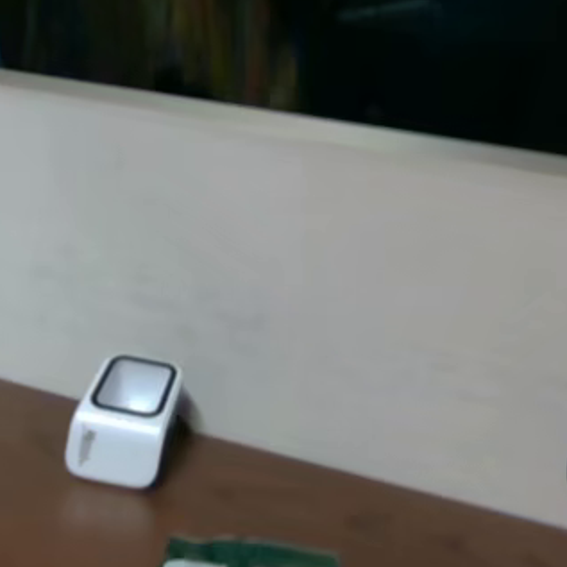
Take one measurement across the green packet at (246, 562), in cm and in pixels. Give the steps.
True size ≈ 13.5 cm
Endpoints: (165, 562), (337, 562)
Apparent size = 337 - 165 = 172 px
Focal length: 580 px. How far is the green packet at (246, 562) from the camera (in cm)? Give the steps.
Depth = focal length * true size / apparent size = 580 * 13.5 / 172 = 45.5 cm
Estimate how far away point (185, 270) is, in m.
0.663
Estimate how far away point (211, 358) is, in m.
0.670
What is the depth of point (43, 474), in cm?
54.4
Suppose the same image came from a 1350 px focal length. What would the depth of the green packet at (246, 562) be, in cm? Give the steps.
Depth = focal length * true size / apparent size = 1350 * 13.5 / 172 = 106.0 cm
